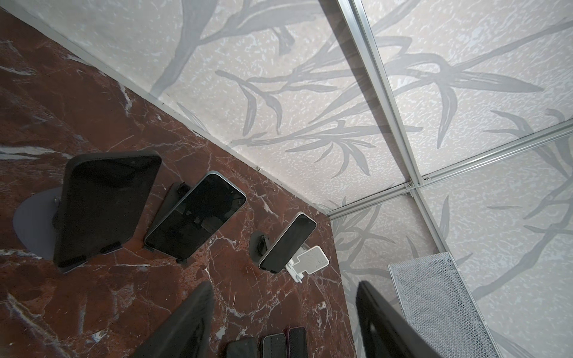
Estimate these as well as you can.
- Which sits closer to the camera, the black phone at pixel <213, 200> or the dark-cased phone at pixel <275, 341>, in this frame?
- I'd say the black phone.
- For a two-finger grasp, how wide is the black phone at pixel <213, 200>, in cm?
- I'd say 7.1 cm.
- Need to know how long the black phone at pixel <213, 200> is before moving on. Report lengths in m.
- Roughly 0.145 m at its longest.
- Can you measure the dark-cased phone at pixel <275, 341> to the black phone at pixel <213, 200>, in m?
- About 0.326 m.
